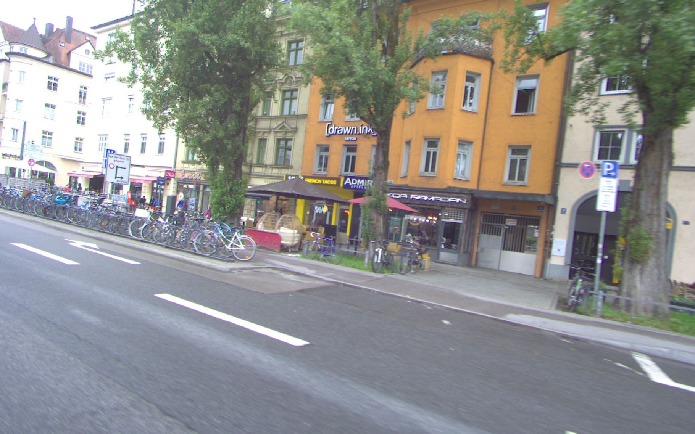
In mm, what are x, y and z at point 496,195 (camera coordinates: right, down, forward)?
(6841, -947, 17401)

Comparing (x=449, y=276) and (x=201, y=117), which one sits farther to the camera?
(x=201, y=117)

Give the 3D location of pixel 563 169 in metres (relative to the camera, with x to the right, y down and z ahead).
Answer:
(9.88, -2.07, 17.41)

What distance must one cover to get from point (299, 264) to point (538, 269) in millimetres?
11936

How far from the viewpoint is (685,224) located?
15.2 m

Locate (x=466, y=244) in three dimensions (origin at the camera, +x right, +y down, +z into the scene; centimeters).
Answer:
(607, 133, 1921)

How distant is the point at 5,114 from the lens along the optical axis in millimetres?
51055

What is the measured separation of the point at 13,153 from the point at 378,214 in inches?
2367

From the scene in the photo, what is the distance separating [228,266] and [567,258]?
49.2ft

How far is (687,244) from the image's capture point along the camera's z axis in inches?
594

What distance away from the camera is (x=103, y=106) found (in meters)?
39.1

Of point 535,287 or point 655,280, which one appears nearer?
point 655,280

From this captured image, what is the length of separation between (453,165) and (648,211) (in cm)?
944

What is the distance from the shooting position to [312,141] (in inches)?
979

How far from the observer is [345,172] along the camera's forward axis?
23719mm

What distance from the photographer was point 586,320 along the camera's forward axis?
855cm

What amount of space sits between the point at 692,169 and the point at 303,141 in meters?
19.7

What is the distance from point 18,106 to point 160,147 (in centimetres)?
3451

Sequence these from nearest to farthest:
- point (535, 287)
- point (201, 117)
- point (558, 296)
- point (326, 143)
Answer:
point (558, 296), point (535, 287), point (201, 117), point (326, 143)

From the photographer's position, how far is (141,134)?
115 feet

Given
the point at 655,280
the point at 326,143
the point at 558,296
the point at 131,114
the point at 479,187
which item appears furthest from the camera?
the point at 131,114

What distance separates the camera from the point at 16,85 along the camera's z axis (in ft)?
167

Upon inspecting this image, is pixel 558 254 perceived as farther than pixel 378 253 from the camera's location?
Yes
